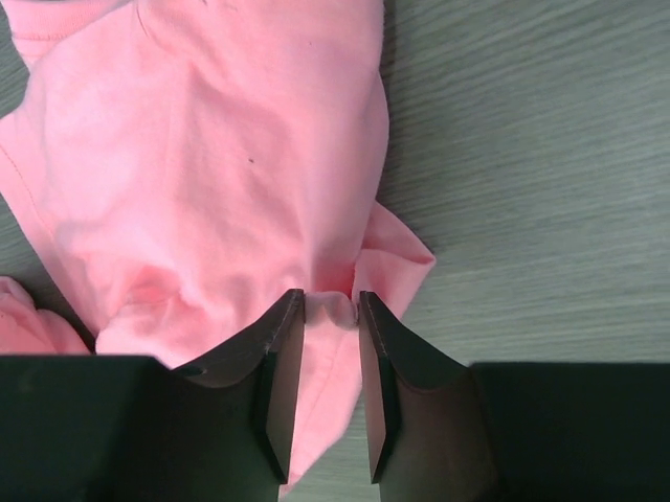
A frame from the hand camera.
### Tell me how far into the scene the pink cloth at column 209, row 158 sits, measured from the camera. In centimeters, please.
Estimated at 16.7 centimetres.

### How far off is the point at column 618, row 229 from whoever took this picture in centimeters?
I'd estimate 14.5 centimetres.

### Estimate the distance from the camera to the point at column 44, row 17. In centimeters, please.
About 18.3 centimetres.

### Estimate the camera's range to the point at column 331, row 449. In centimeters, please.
I'd say 23.2 centimetres.

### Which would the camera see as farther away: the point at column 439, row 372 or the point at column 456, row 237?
Probably the point at column 456, row 237.

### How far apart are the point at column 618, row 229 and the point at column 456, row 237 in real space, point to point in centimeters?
Roughly 5.6 centimetres in a straight line.

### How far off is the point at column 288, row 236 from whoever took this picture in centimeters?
The point at column 288, row 236 sits about 16.8 centimetres away.

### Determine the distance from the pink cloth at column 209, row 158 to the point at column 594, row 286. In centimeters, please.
Roughly 15.8 centimetres.

